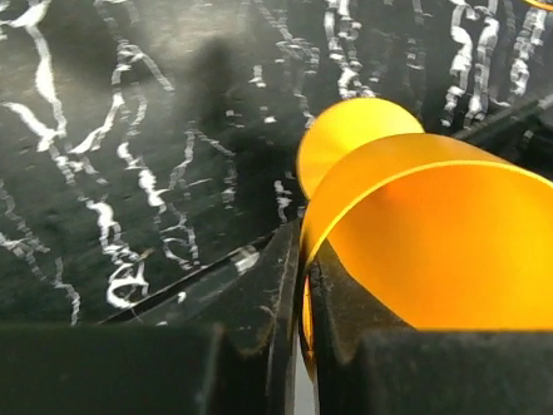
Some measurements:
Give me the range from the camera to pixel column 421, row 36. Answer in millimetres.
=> The depth is 405 millimetres.
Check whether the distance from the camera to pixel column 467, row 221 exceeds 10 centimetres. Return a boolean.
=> True
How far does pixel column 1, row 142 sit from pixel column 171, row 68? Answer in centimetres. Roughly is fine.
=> Approximately 10 centimetres.
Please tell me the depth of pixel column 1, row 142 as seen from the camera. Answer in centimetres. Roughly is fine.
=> Roughly 27 centimetres from the viewpoint.
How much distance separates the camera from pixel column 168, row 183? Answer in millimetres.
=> Approximately 333 millimetres.
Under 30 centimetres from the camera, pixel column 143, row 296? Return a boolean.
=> False
